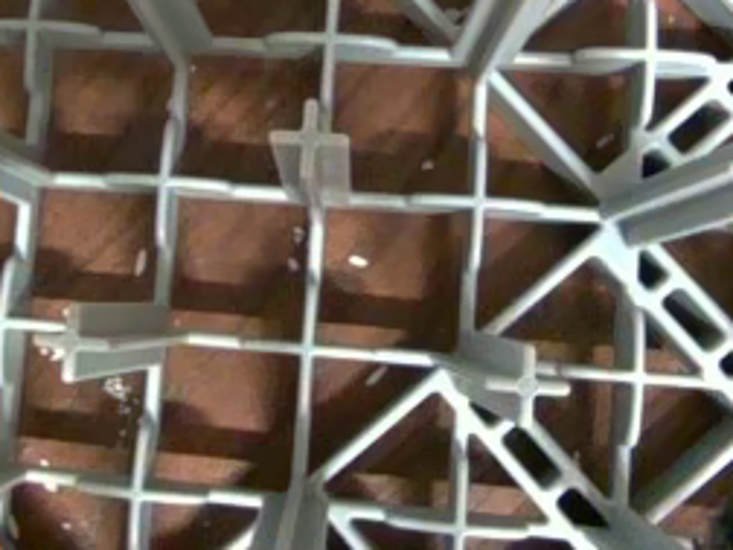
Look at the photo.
Can you tell how far the point at (644, 53) is from the camera? Give it in inches. Answer in JSON.
Answer: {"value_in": 9.0}
Guess how far the point at (705, 411) is from the lens. Give it in inches. Answer in JSON.
Answer: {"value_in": 9.7}
How far away does the point at (434, 210) sit from the point where this was shot? Give it in inches. Answer in JSON.
Answer: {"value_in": 9.4}
What's the camera's distance to the point at (359, 164)? Give it in inches. Answer in JSON.
Answer: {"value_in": 9.8}
